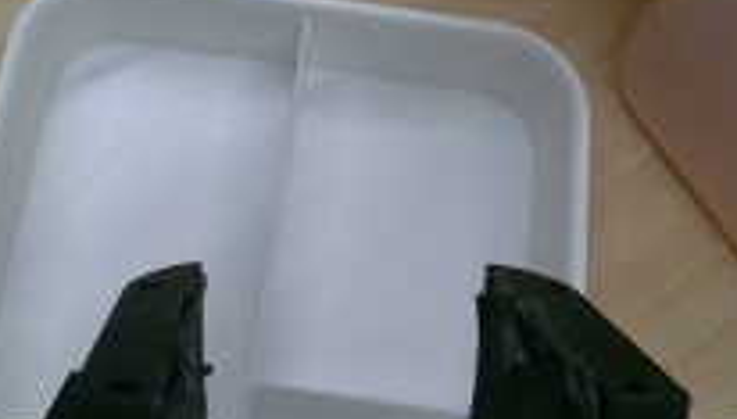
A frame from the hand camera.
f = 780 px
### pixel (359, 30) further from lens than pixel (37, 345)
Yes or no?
Yes

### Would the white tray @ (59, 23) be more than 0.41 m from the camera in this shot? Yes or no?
No

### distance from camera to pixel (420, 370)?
Looking through the camera, pixel (420, 370) is about 0.214 m away.

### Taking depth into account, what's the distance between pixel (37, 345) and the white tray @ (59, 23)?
The distance of pixel (37, 345) from the white tray @ (59, 23) is about 0.094 m.

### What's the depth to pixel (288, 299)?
Along the camera's viewing axis, pixel (288, 299) is 0.217 m out.

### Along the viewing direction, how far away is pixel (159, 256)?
The image puts pixel (159, 256) at a depth of 0.216 m.

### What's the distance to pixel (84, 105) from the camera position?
The image puts pixel (84, 105) at a depth of 0.231 m.

